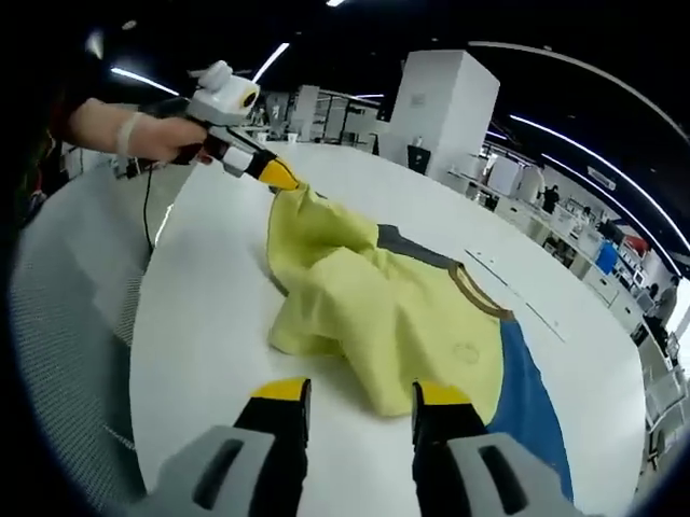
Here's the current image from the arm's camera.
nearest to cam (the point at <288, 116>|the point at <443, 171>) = the point at <443, 171>
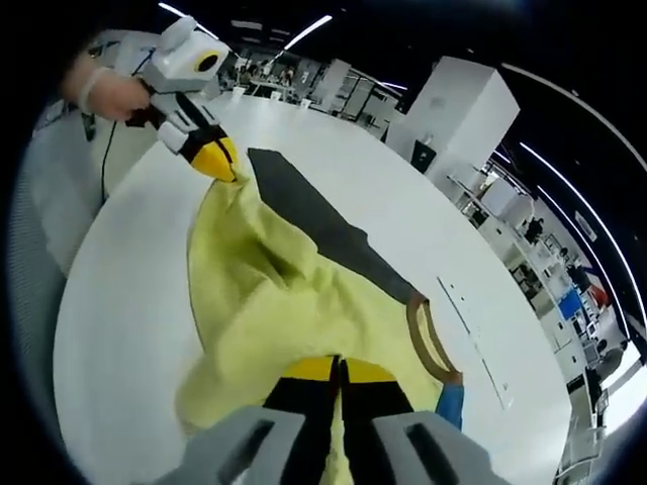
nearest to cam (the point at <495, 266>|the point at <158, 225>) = the point at <158, 225>
